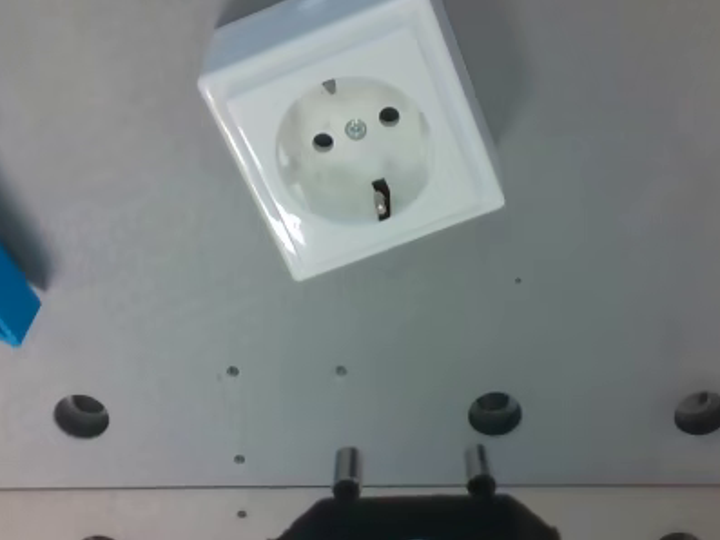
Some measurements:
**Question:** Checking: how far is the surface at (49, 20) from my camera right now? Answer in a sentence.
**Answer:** It's roughly 31.9 cm from the lens.

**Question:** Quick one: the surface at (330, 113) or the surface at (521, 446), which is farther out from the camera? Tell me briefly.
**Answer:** Looks like the surface at (521, 446).

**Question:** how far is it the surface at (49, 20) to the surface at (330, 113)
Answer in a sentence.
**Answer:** The distance is about 8.8 cm.

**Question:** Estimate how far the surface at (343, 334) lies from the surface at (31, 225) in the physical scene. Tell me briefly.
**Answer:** About 10.1 cm apart.

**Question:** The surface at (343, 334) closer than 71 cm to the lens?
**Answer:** yes

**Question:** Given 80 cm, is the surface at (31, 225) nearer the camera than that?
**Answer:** yes

